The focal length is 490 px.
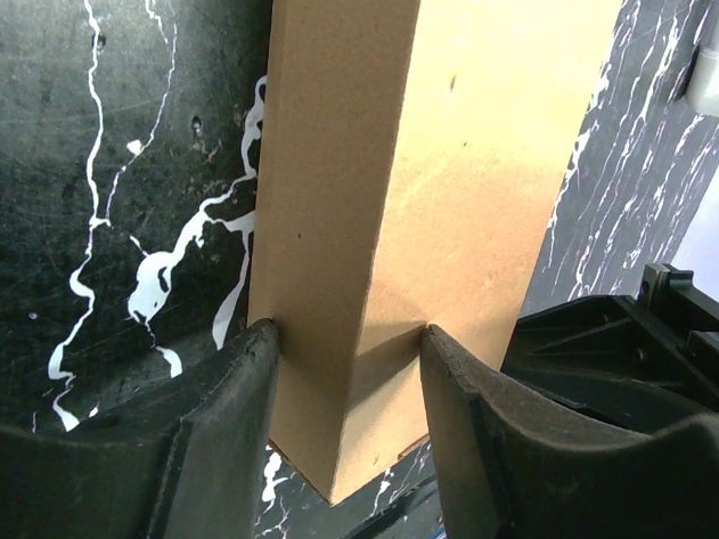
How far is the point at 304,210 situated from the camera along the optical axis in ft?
0.406

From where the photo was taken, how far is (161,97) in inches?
4.48

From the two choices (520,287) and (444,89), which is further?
(520,287)

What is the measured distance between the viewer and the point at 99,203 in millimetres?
114

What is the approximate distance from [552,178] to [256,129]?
0.094 metres

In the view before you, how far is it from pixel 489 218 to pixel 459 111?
0.129ft

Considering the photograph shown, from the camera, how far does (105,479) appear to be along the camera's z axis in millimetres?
48

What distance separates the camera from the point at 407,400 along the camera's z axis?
15.2 cm

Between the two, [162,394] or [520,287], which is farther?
[520,287]

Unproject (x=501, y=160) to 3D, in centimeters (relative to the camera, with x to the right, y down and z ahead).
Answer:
(3.8, -2.9, 13.3)

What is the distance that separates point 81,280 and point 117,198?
2.2 cm

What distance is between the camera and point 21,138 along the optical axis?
98 millimetres

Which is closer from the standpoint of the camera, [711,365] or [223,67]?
[223,67]

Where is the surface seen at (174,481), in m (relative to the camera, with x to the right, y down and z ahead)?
(-0.024, 0.028, 0.063)

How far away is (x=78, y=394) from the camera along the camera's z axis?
5.12 inches

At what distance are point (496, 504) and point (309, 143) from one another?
86mm

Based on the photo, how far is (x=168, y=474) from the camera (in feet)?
0.201
